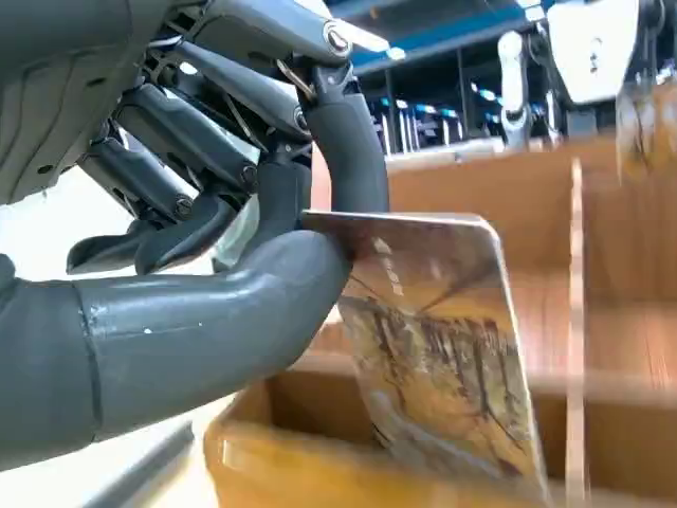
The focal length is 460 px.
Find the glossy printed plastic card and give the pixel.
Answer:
[439, 339]

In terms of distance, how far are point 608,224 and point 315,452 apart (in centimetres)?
15.1

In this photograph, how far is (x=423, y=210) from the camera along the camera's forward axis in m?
0.26

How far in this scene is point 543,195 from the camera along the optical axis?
0.23m

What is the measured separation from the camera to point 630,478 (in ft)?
0.38

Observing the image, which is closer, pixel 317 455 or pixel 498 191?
pixel 317 455

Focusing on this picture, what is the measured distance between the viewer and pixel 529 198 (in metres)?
0.23

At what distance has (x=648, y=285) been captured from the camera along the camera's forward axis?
19.6 centimetres

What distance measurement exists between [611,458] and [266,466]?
0.09m

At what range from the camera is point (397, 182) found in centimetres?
26.0

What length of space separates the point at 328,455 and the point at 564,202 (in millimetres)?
169

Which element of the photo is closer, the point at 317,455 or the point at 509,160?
the point at 317,455

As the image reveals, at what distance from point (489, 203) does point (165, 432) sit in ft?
0.68

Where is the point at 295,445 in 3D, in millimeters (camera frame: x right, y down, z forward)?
(-12, 54, 130)

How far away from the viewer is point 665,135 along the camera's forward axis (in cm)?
17.7

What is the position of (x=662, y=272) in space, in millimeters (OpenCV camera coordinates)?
(131, 8, 192)

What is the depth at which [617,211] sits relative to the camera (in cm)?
19.2
